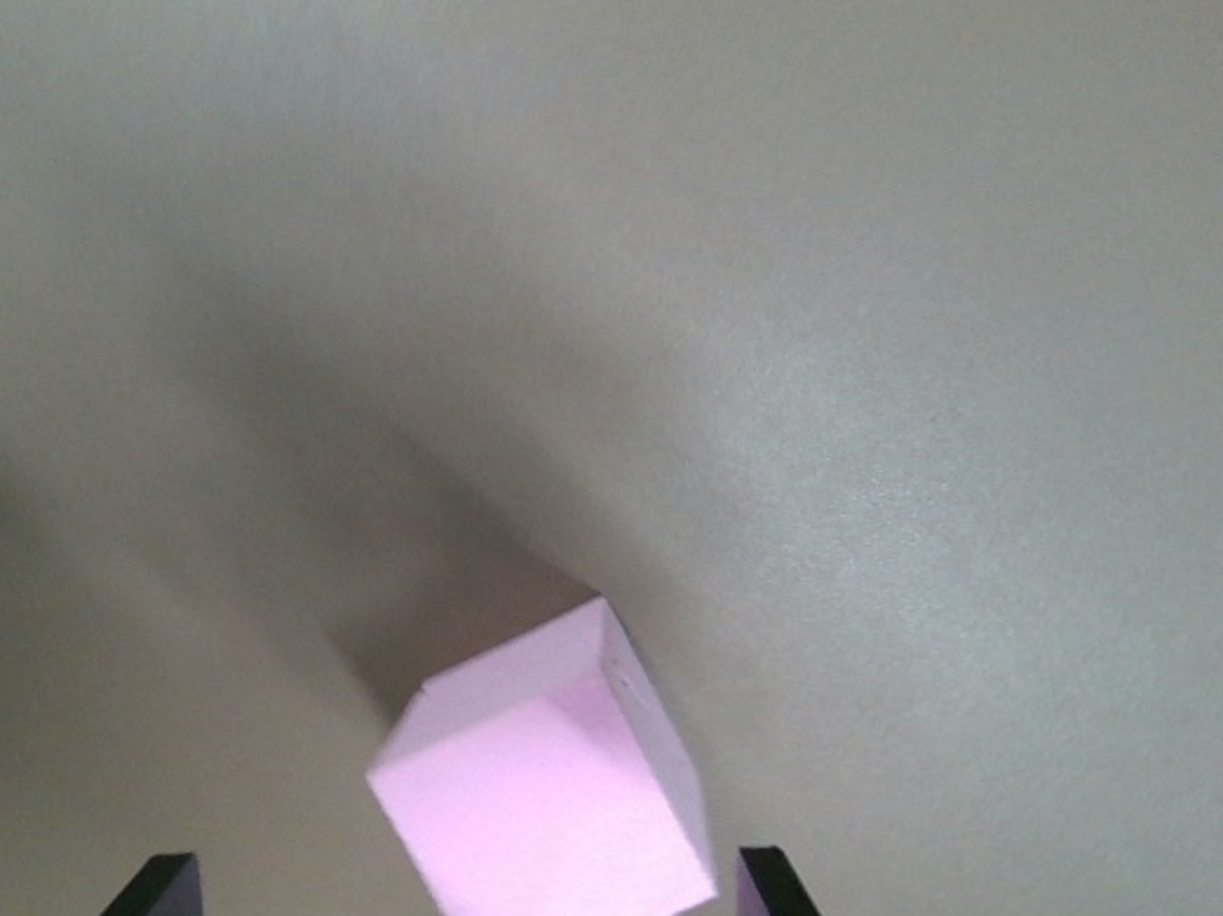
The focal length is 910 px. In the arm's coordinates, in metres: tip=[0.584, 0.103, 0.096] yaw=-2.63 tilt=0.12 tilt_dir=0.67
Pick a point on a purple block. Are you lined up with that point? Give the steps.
Purple block: pixel (534, 778)
Where the gripper would land: (503, 771)
Error right in the picture ≈ 0.007 m
Error up in the picture ≈ -0.002 m
Picture right, in the arm's axes = (cos(yaw), sin(yaw)) = (cos(-2.63), sin(-2.63)) = (-0.872, -0.490)
Picture up, in the arm's axes = (-sin(yaw), cos(yaw)) = (0.490, -0.872)
Move = error right · picture right + error up · picture up = 0.007 · (-0.872, -0.490) + (-0.002) · (0.490, -0.872) = (-0.007, -0.002) m
Target = tip + move = (0.584, 0.103) + (-0.007, -0.002) = (0.577, 0.101) m
Distance to move = √((-0.007)² + (-0.002)²) = 0.007 m
Lined up (within 0.02 m)? 0.007 < 0.02, so yes
